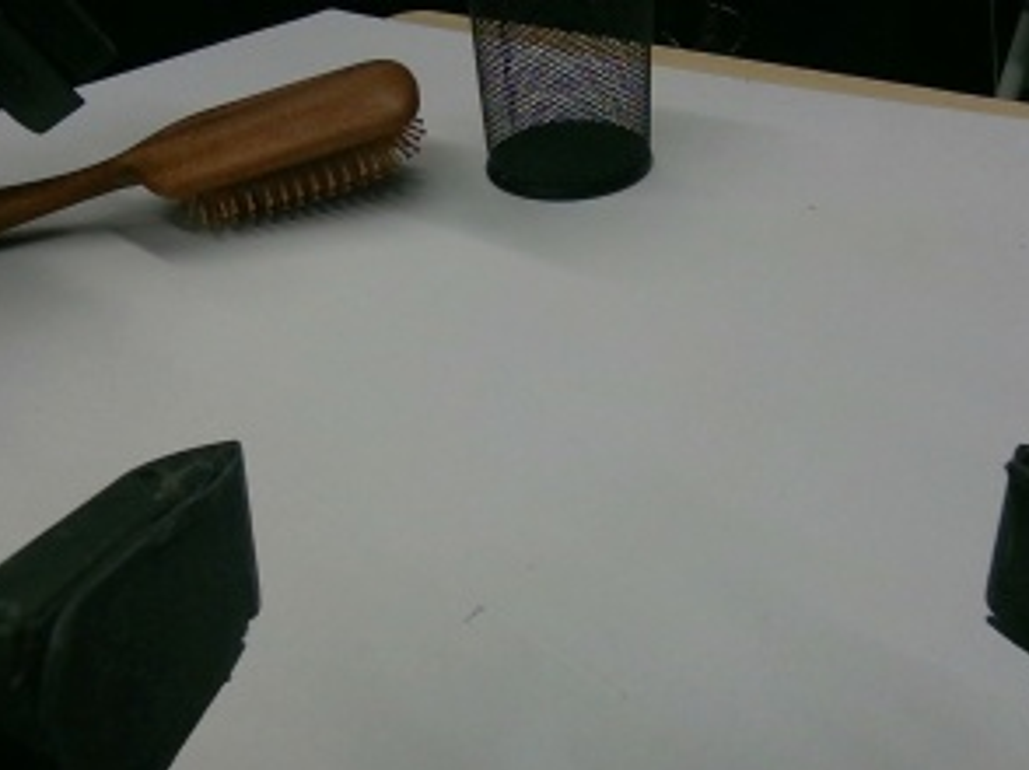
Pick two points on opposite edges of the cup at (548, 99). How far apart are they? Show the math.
Physical span ≈ 7.6 cm
Opposite edges: (481, 99), (649, 99)
Apparent span = 649 − 481 = 168 px
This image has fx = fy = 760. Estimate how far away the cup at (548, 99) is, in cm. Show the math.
Depth = focal length × physical span ÷ apparent span = 760 × 7.6 ÷ 168 = 34.4 cm
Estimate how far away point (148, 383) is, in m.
0.27
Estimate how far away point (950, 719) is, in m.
0.16
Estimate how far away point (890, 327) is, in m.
0.27
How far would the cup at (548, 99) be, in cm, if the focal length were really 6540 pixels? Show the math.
Depth = focal length × physical span ÷ apparent span = 6540 × 7.6 ÷ 168 = 295.9 cm
